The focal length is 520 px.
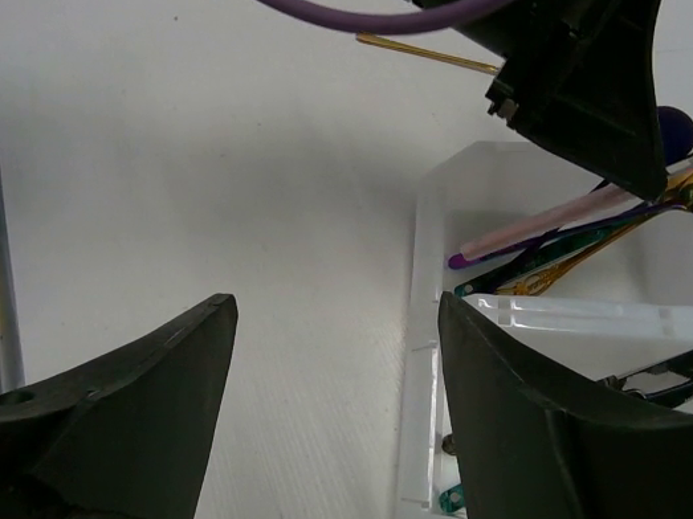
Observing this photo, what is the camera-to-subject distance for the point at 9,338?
42.3cm

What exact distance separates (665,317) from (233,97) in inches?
15.94

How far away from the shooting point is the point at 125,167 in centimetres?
48.0

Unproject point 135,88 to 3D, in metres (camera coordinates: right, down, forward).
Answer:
(-0.212, -0.173, 0.521)

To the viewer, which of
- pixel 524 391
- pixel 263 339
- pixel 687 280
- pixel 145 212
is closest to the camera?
pixel 524 391

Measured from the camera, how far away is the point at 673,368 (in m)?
0.278

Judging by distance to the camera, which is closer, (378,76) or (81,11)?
(378,76)

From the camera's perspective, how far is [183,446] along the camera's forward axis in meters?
0.110

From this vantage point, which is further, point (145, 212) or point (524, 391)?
point (145, 212)

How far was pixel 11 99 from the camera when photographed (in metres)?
0.539

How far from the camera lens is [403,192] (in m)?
0.430

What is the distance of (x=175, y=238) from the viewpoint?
1.446ft

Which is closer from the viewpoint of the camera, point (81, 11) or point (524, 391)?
point (524, 391)

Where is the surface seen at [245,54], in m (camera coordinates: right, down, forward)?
(-0.101, -0.207, 0.520)

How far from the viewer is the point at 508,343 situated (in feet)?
0.344

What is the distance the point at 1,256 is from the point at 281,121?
0.274m

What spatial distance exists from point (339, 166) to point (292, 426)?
0.713 feet

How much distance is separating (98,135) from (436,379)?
0.396 metres

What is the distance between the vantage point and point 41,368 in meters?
0.407

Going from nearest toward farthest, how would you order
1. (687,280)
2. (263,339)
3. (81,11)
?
1. (687,280)
2. (263,339)
3. (81,11)

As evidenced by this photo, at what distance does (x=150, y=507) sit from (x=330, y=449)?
27.6cm

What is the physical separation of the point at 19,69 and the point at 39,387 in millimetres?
605

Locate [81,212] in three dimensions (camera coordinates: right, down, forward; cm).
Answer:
(-23.7, -4.2, 46.5)
